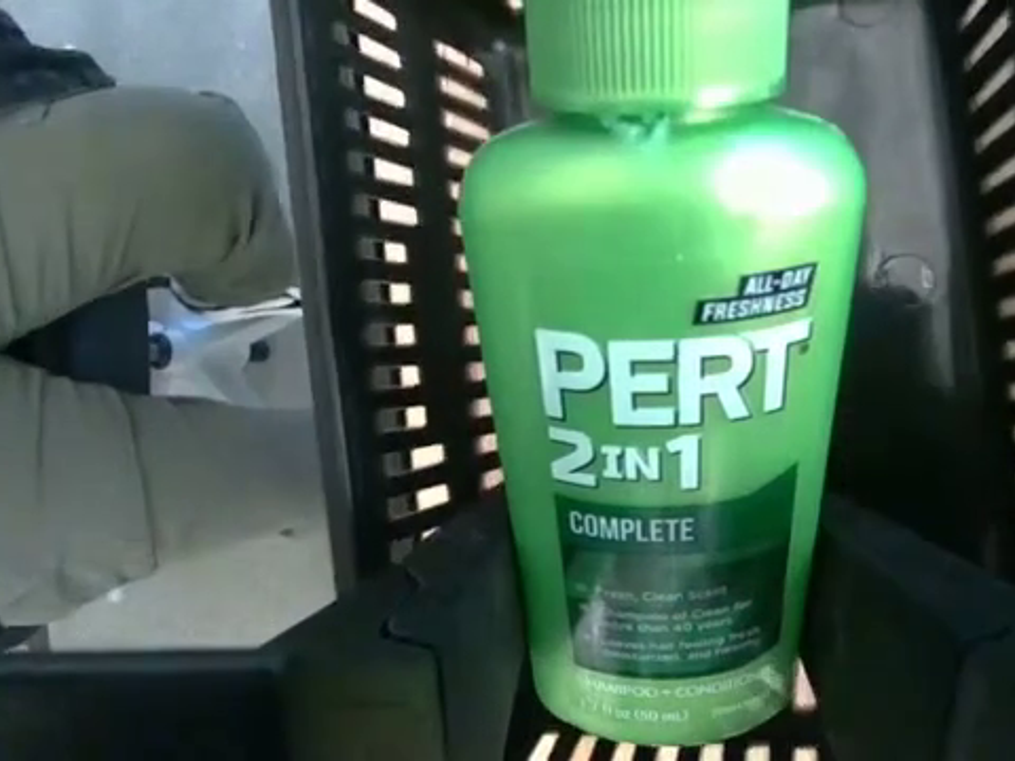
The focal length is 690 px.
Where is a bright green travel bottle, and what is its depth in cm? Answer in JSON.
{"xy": [665, 203], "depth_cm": 5.8}
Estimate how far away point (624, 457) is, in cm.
6.9
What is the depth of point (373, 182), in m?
0.112
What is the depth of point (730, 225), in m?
0.059
